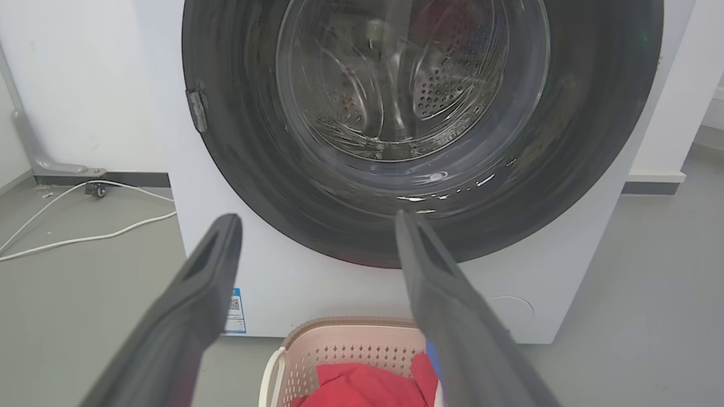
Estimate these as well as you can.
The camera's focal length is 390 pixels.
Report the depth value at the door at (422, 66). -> 486 mm.
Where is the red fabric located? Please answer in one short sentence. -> The red fabric is in the pink basket.
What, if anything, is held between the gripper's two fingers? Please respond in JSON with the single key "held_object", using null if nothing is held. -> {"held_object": null}
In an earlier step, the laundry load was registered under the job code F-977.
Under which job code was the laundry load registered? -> Job code F-977.
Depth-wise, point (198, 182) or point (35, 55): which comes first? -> Point (198, 182).
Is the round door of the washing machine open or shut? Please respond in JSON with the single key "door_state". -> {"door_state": "shut"}
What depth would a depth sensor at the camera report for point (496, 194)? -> 485 mm.
